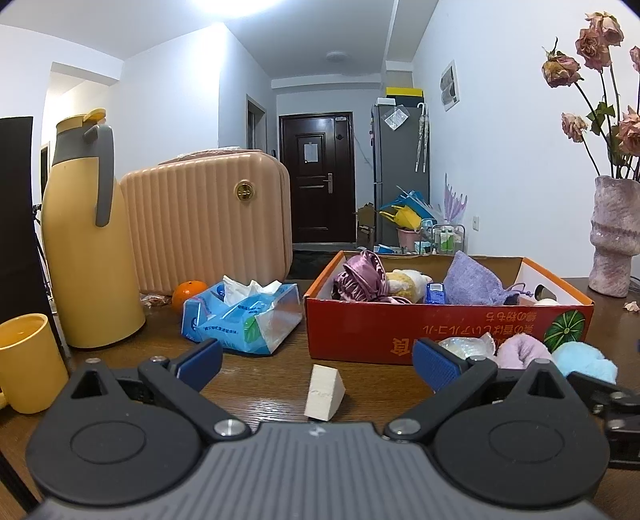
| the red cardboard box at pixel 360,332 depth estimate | 287 mm. |
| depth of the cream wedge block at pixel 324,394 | 217 mm. |
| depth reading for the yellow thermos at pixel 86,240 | 279 mm. |
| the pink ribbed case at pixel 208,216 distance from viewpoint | 431 mm. |
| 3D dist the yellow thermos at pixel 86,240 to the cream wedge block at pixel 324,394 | 318 mm. |
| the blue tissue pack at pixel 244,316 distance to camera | 325 mm. |
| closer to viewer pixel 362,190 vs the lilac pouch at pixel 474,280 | The lilac pouch at pixel 474,280. |
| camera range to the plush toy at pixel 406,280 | 388 mm. |
